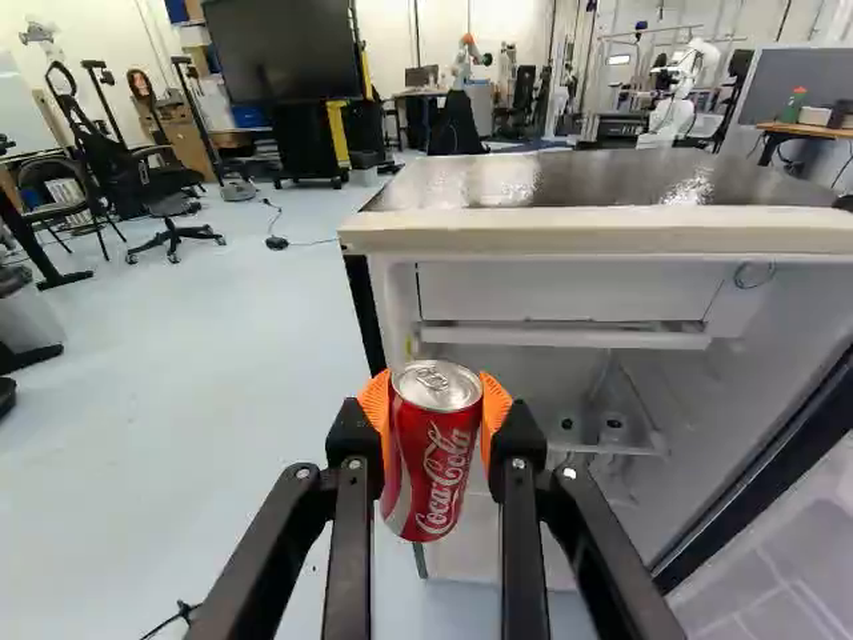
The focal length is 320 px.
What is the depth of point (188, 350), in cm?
143.7
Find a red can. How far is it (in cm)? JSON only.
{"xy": [436, 396], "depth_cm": 17.4}
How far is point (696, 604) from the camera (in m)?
0.393
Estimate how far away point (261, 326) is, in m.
1.578
